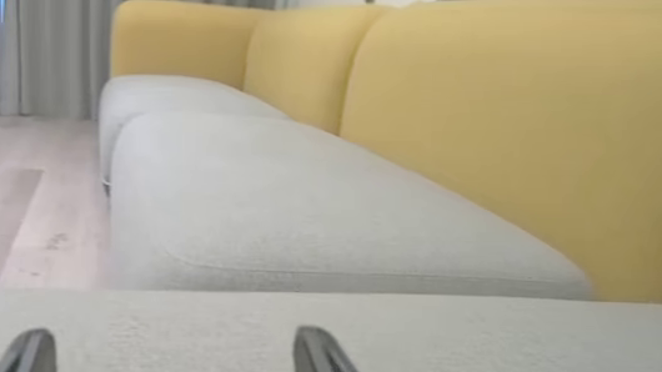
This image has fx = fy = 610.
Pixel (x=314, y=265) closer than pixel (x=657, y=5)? yes
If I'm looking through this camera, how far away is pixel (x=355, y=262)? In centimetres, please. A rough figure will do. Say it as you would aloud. seventy centimetres
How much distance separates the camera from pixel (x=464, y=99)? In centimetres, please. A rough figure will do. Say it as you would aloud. one hundred twenty-six centimetres
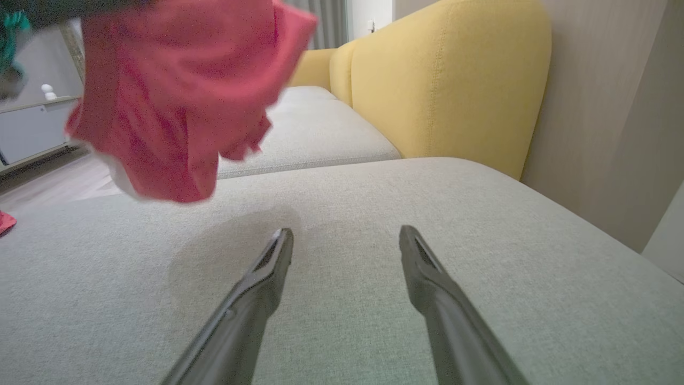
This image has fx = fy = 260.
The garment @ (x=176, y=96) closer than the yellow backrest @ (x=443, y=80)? yes
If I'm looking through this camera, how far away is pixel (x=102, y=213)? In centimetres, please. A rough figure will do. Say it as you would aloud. thirty-eight centimetres
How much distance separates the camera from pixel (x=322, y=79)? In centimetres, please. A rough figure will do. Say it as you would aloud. two hundred sixty-four centimetres
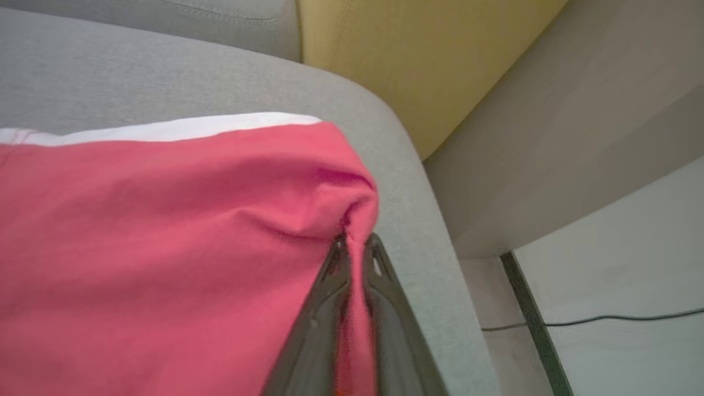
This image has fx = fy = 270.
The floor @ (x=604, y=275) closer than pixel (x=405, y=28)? no
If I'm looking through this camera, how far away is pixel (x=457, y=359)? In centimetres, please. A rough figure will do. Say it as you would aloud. nineteen centimetres
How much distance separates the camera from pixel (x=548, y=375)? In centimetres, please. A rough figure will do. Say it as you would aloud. sixty-three centimetres
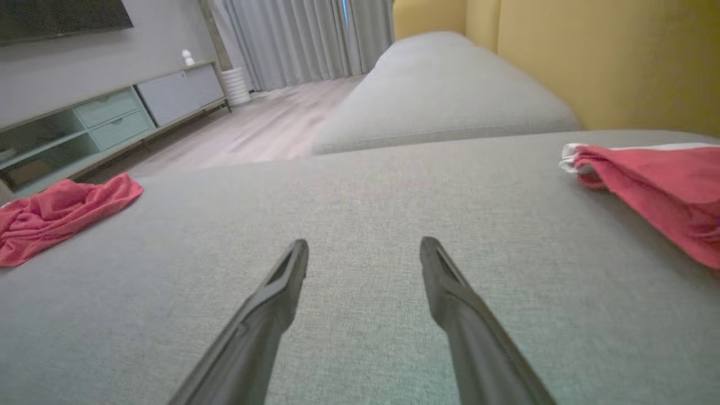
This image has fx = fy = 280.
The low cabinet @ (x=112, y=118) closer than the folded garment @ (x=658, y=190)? no
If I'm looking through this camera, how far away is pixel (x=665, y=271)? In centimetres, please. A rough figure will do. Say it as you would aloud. sixteen centimetres
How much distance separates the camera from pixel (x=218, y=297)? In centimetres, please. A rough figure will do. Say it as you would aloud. twenty-one centimetres
